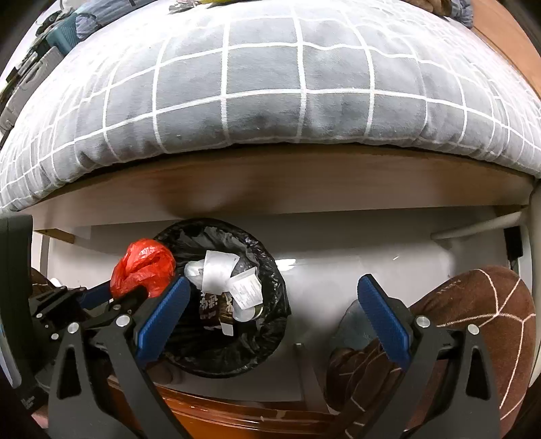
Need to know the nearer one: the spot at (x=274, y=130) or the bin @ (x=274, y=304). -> Between the spot at (x=274, y=130) and the bin @ (x=274, y=304), the lens is nearest to the spot at (x=274, y=130).
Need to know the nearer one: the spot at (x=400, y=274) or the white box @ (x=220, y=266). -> Between the spot at (x=400, y=274) and the white box @ (x=220, y=266), the lens is nearest to the white box @ (x=220, y=266).
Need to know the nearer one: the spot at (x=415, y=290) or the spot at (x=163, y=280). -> Between the spot at (x=415, y=290) and the spot at (x=163, y=280), the lens is nearest to the spot at (x=163, y=280).
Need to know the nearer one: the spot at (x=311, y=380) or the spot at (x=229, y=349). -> Between the spot at (x=311, y=380) and the spot at (x=229, y=349), the lens is nearest to the spot at (x=311, y=380).
